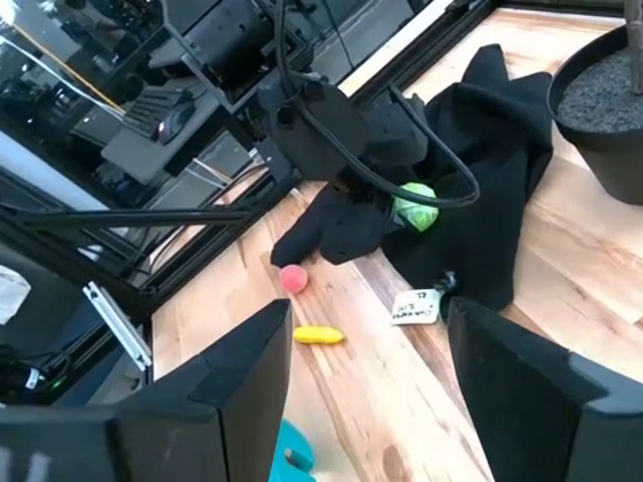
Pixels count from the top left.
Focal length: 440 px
nearer the camera, the spot at pixel (26, 81) or the spot at pixel (227, 346): The spot at pixel (227, 346).
the spot at pixel (472, 402)/the spot at pixel (24, 111) closer to camera: The spot at pixel (472, 402).
nearest to cam (the spot at pixel (419, 38)|the spot at pixel (181, 198)): The spot at pixel (419, 38).
sensor-to-spot at pixel (540, 102) distance: 425 millimetres.
